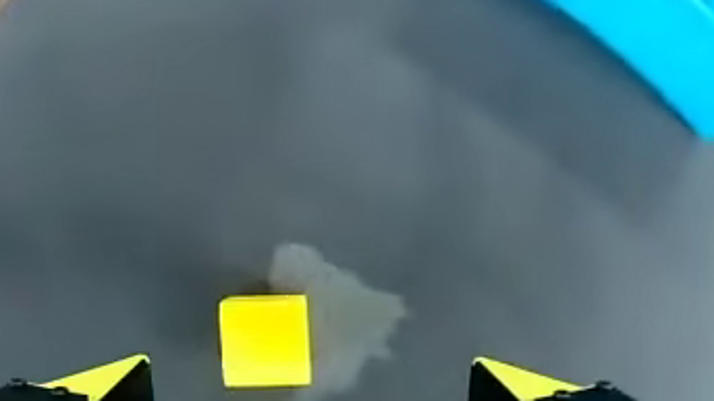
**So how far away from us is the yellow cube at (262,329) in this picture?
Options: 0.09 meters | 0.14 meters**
0.14 meters

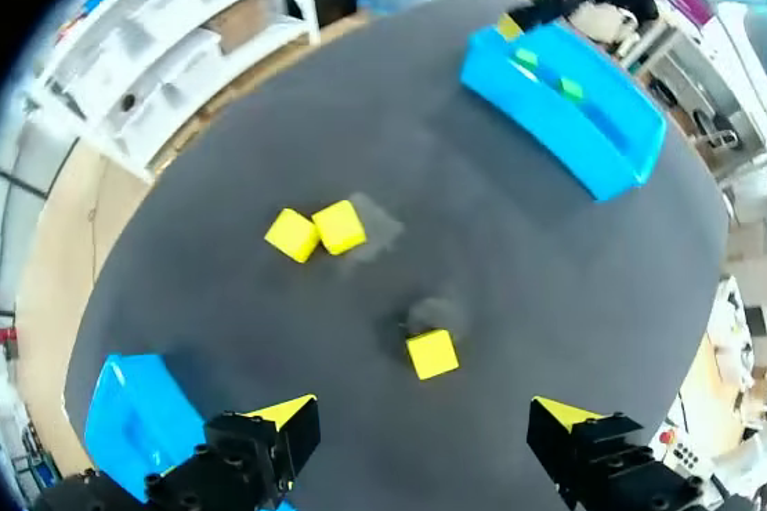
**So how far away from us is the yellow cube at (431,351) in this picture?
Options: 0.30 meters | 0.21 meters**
0.21 meters

